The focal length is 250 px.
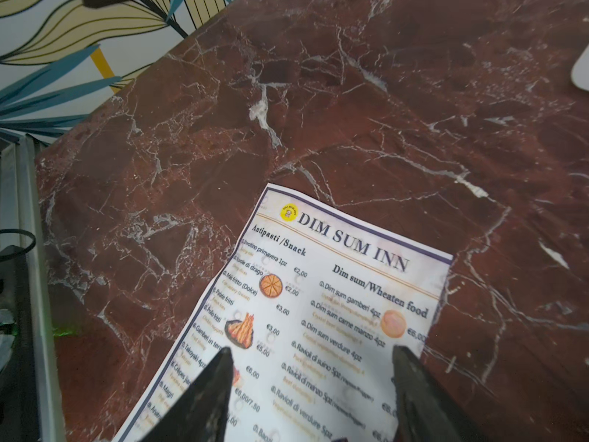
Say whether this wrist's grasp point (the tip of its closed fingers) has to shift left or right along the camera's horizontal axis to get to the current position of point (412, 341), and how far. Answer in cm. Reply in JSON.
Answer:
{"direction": "right", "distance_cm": 5.8}

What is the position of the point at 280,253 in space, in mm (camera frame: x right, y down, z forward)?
(-9, 22, 179)

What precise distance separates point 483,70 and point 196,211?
0.262 meters

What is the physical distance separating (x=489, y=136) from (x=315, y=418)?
20.1 cm

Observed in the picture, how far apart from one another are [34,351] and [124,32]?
0.400 m

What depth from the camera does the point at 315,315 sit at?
15.6 cm

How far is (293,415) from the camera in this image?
139 millimetres

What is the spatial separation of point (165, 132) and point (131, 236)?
117 mm

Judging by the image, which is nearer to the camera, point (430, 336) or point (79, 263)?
point (430, 336)

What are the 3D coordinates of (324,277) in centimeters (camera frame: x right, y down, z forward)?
(2.0, 3.5, 16.4)

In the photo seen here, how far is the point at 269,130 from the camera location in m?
0.237

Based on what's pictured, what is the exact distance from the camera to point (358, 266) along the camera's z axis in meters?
0.159

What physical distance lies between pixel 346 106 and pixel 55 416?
0.310m

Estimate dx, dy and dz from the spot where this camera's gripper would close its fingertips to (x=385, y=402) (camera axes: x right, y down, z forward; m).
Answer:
(0.040, 0.038, 0.031)

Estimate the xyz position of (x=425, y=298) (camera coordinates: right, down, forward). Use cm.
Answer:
(7.6, 4.2, 13.8)

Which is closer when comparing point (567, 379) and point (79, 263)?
point (567, 379)

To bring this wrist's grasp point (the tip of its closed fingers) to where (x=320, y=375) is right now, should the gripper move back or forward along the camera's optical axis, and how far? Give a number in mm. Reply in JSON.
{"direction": "forward", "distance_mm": 47}

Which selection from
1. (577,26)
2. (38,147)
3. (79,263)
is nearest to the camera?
(577,26)

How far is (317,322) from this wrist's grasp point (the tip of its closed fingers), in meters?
0.060

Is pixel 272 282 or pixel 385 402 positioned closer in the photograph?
pixel 385 402

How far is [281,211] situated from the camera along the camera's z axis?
0.608 ft

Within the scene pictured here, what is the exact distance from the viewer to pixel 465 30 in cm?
20.9

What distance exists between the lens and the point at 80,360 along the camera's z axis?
202 mm

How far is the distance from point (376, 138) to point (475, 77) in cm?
9.1

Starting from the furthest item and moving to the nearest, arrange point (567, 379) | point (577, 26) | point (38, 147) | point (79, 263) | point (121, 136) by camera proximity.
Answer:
point (38, 147), point (121, 136), point (79, 263), point (577, 26), point (567, 379)

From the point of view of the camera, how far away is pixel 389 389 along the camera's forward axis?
0.128m

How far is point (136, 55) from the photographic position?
16.09 inches
